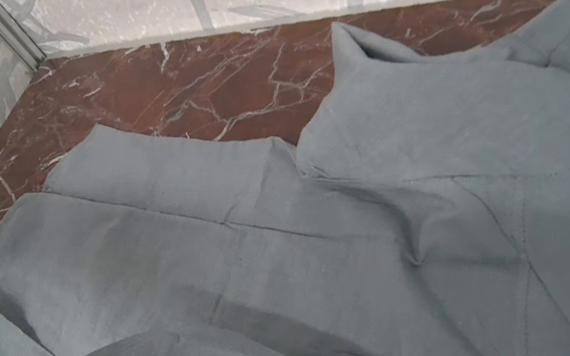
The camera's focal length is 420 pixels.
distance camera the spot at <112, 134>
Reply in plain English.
I'd say 51.5 cm.
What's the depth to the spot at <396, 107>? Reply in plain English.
Estimated at 30.9 cm.
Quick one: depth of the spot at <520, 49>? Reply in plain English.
It's 38.0 cm away.
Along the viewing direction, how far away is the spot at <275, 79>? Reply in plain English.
About 47.5 cm from the camera.
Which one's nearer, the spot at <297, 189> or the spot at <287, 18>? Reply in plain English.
The spot at <297, 189> is closer.
